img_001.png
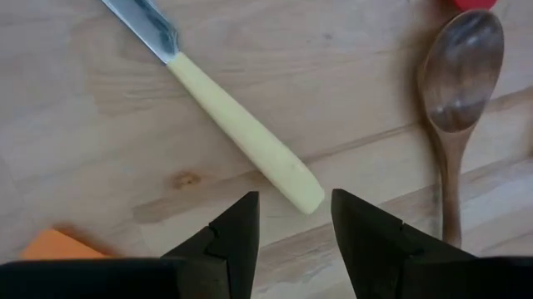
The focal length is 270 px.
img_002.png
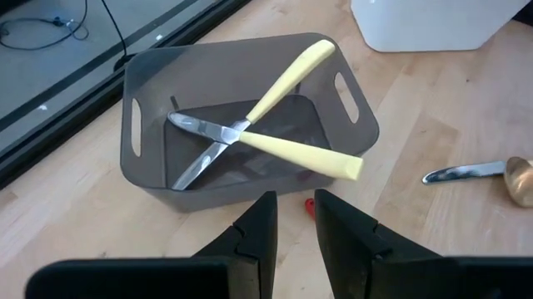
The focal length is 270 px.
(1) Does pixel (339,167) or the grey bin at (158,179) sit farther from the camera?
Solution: The grey bin at (158,179).
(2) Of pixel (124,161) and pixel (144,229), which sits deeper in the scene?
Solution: Pixel (144,229).
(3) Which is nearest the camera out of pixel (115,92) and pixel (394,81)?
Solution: Pixel (115,92).
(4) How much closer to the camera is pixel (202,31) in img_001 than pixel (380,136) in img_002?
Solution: 174 mm.
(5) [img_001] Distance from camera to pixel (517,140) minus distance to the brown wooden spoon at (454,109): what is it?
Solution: 38 mm.
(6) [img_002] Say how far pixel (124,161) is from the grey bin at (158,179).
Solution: 68 mm.
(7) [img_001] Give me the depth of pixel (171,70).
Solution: 130 mm.
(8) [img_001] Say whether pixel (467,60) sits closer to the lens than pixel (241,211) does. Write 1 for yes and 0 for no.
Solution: 0
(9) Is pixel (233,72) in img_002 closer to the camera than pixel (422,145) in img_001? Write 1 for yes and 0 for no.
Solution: 0
